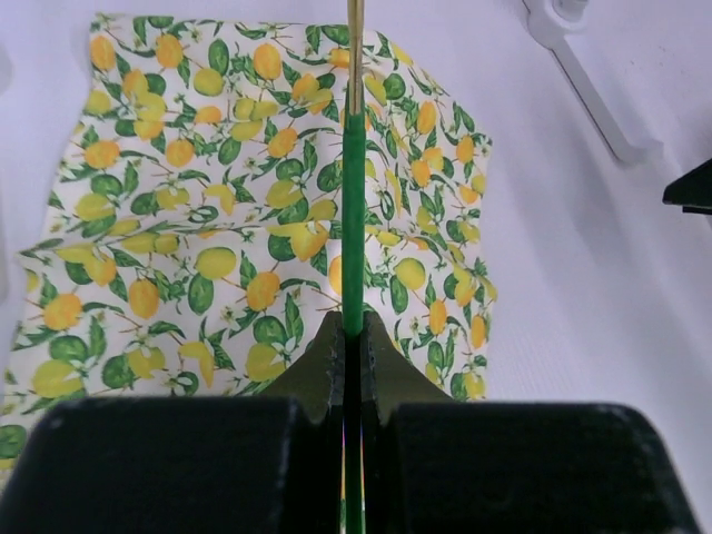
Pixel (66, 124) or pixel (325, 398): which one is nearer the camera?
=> pixel (325, 398)
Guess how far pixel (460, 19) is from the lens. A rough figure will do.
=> 18 inches
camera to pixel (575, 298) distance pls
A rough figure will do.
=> 14 inches
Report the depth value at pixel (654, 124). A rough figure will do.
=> 18 inches
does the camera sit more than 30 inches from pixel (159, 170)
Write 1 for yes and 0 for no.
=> 0
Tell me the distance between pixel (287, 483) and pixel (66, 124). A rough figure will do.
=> 15 inches
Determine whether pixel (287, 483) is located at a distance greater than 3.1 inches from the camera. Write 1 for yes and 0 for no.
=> 0
